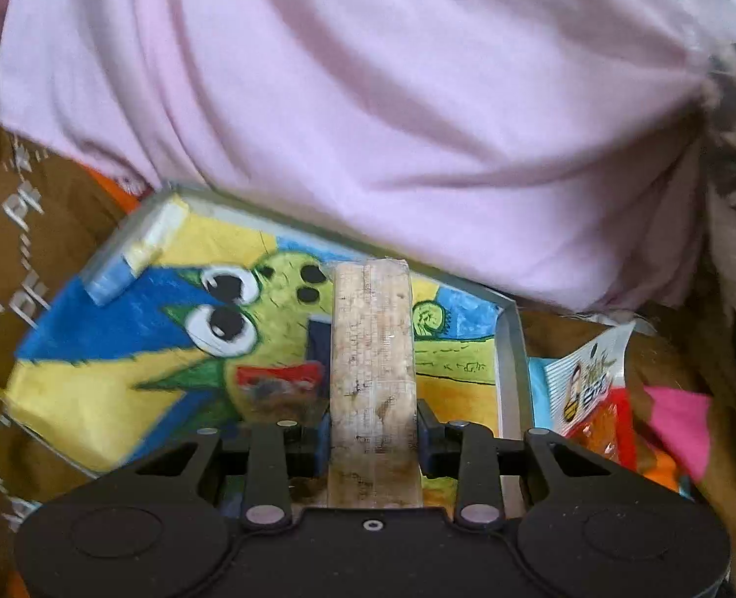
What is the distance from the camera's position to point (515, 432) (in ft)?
0.858

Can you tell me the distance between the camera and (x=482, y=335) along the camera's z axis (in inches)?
13.23

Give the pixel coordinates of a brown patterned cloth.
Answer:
[26,257]

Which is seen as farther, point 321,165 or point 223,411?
point 321,165

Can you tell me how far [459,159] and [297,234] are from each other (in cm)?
15.8

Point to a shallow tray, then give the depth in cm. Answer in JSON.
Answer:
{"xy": [509, 375], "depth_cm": 30.1}

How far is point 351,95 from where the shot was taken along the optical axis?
26.4cm

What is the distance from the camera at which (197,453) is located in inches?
3.09

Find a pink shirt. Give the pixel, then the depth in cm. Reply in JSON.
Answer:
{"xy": [369, 105], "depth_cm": 26.7}

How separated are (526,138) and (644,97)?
0.516 ft

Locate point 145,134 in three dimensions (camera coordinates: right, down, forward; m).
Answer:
(-0.192, -0.145, 0.252)

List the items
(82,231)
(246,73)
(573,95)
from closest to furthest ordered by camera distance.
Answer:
(82,231) < (246,73) < (573,95)

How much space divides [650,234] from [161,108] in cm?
52.0

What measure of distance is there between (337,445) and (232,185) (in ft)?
0.792

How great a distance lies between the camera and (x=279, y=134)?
0.857 ft

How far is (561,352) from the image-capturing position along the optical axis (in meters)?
0.303

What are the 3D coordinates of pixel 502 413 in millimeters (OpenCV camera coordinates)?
(114, 96, 286)

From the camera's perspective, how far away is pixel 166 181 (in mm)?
287

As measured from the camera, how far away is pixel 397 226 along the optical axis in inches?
11.91
